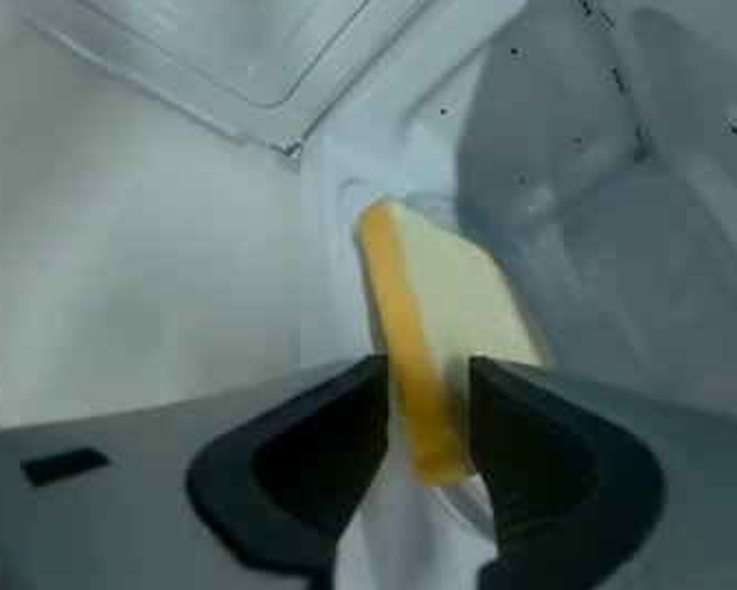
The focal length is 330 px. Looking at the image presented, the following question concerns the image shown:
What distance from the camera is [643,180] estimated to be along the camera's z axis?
23.7 cm

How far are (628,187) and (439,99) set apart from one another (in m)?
0.22

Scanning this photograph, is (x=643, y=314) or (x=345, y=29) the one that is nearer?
(x=345, y=29)

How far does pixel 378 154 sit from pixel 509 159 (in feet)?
0.42

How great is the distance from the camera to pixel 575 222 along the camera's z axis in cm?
29.8

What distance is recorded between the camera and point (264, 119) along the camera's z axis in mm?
187

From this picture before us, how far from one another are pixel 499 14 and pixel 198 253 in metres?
0.21

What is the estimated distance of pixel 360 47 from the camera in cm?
14.5

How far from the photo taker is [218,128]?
19.0cm

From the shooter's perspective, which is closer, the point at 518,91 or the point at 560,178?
the point at 518,91

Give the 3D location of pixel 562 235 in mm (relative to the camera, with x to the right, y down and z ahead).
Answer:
(205, -55, 311)

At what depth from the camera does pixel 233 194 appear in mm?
196

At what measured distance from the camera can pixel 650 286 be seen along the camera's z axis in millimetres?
249

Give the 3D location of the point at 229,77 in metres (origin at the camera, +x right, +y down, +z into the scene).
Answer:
(-0.087, -0.120, 0.162)

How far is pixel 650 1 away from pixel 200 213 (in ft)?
0.82

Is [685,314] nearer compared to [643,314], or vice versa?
[685,314]

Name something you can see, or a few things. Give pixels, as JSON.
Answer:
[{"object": "yellow food", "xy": [437, 270]}]

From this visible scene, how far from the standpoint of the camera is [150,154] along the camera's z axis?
0.17 metres
